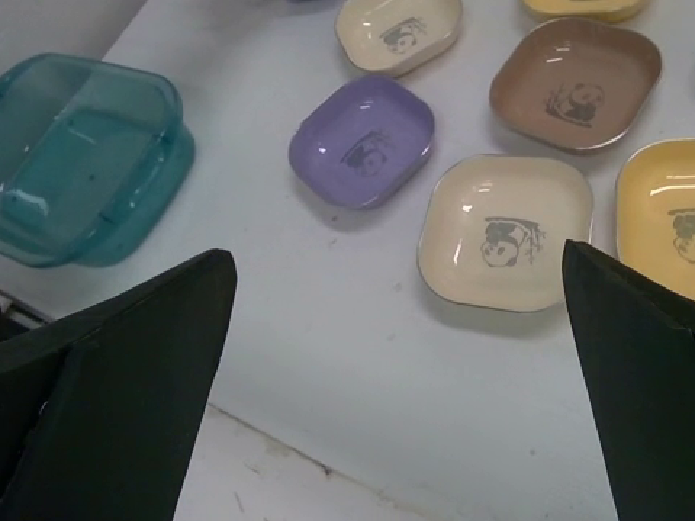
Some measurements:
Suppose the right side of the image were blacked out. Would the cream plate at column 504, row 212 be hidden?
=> yes
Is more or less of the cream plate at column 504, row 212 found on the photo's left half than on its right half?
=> less
